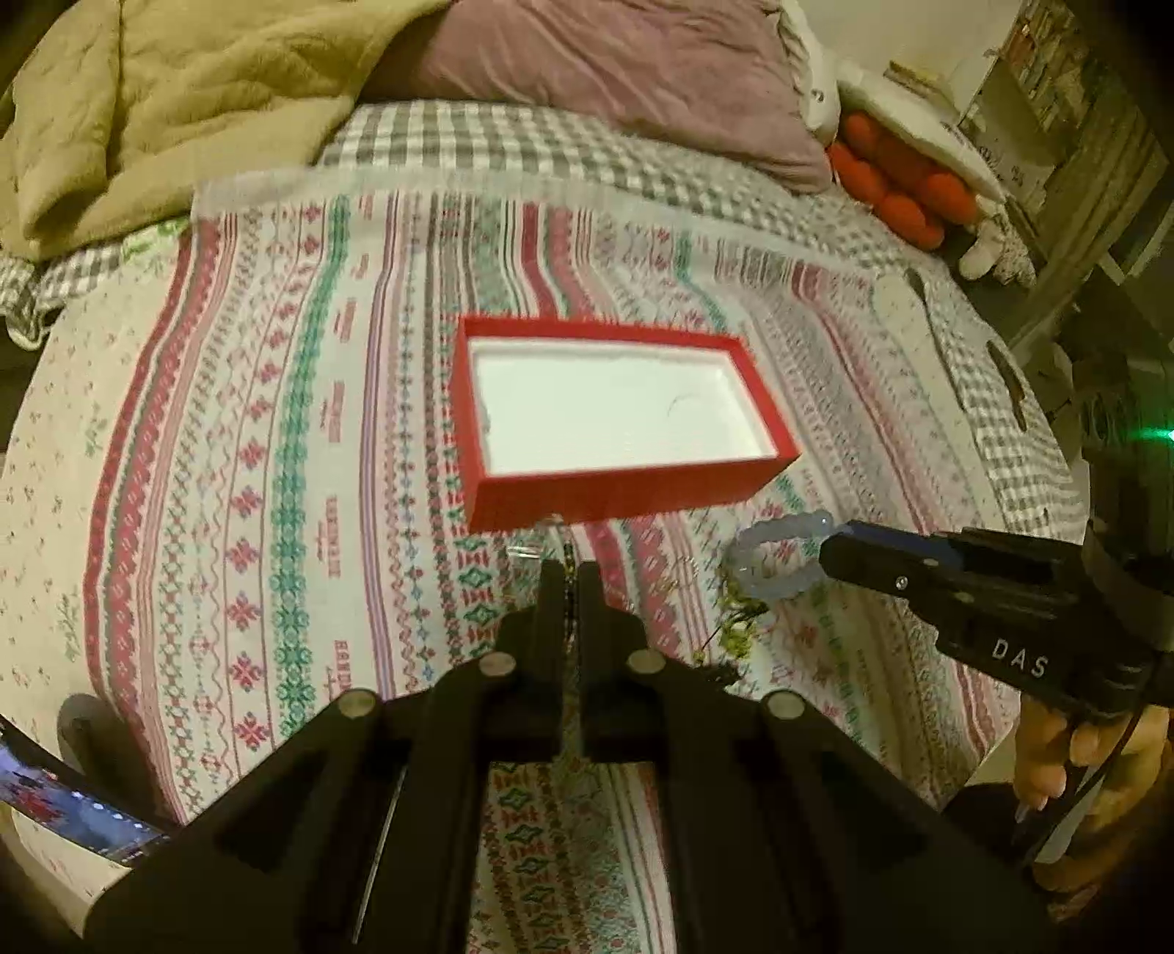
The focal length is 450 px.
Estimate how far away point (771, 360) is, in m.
0.35
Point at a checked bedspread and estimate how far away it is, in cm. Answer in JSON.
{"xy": [515, 148], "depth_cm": 35.3}
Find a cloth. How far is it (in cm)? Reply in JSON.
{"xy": [257, 456], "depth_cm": 19.8}
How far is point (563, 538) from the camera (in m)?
0.22
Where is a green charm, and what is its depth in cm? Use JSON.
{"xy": [739, 623], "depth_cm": 23.5}
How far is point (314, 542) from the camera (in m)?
0.19
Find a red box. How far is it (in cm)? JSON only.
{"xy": [624, 428], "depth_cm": 23.3}
